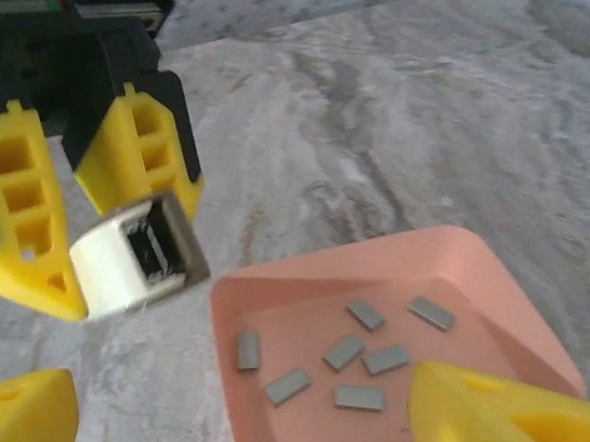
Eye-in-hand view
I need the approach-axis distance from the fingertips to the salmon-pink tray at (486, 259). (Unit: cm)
19.4 cm

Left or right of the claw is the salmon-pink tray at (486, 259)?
right

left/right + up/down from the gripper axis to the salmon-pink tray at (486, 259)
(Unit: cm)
15.8 cm to the right; 9.2 cm down

